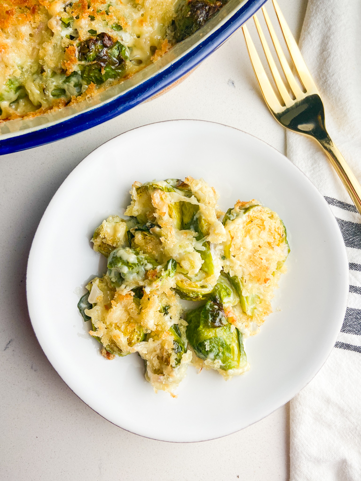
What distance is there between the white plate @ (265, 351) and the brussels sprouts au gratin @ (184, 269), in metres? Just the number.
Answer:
0.067
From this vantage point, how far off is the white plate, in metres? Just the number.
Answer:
0.318
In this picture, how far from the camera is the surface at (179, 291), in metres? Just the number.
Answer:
0.304
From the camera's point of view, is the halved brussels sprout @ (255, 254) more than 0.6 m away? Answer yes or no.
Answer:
no
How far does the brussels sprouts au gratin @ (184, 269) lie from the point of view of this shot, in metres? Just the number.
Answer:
0.294
